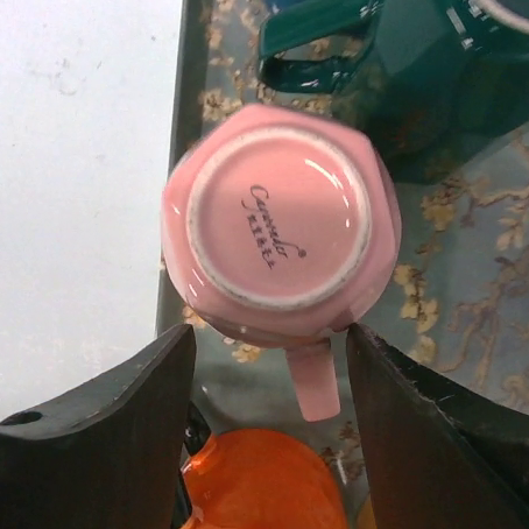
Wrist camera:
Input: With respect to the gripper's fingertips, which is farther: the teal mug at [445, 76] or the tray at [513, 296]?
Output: the tray
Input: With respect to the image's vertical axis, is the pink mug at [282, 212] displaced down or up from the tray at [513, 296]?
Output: up
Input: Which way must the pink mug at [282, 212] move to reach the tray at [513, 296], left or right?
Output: right
